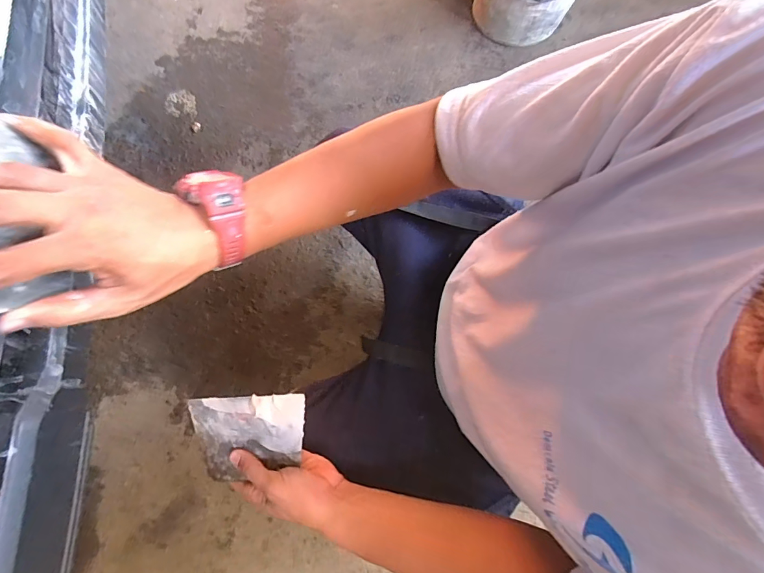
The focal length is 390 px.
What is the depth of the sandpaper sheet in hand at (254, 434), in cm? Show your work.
Opposite edges: (191, 421), (304, 421)
True size ≈ 13.6 cm
Apparent size = 304 − 191 = 113 px
Distance from the camera = focal length × true size / apparent size = 390 × 13.6 / 113 = 46.9 cm
